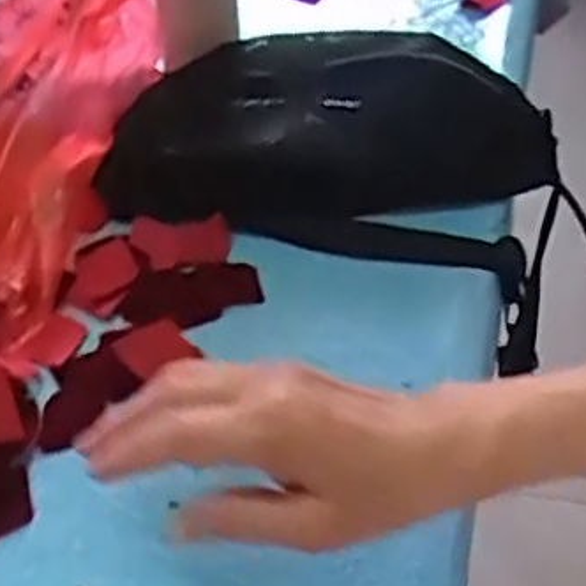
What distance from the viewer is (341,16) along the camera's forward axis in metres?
0.850

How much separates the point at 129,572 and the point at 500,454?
7.44 inches

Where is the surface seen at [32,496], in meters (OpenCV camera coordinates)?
(-0.129, 0.101, 0.504)

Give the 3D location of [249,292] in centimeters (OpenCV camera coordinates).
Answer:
(-2.5, 0.0, 59.2)

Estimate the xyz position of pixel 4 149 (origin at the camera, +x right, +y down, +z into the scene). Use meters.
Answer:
(-0.171, -0.086, 0.608)

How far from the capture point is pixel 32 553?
483 mm

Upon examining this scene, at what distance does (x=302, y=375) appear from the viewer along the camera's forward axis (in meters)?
0.400

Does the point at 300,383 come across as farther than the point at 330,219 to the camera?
No

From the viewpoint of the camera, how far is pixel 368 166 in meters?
0.658

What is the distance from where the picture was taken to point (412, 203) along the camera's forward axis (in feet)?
2.172

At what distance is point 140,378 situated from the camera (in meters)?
0.540

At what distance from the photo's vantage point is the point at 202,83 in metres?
0.614

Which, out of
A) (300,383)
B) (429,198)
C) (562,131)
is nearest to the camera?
(300,383)

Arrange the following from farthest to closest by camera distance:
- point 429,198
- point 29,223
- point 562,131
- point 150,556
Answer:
point 562,131, point 429,198, point 29,223, point 150,556

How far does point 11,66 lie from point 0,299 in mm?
161

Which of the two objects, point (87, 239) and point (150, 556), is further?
point (87, 239)

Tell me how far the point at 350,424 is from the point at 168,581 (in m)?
0.138

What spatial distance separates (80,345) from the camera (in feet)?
1.840

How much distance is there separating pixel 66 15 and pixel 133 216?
0.136 metres

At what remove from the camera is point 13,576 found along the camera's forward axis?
47.4 centimetres

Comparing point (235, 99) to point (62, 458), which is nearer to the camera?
point (62, 458)

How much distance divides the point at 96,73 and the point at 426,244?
24.1 cm

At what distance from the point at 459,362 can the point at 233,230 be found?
16.2 cm
